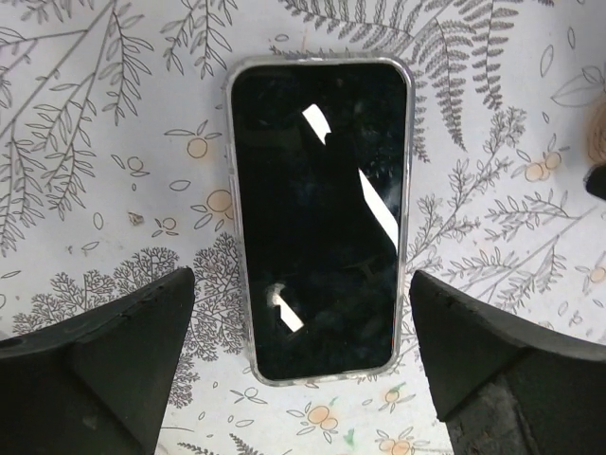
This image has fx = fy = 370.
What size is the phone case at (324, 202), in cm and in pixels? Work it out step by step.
Physical size ≈ 15.2 cm
Endpoints: (316, 55), (334, 379)
Apparent size = √((334 − 316)² + (379 − 55)²) = 324 px
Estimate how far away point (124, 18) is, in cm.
13.6
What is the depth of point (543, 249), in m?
0.19
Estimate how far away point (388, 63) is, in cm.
14.4
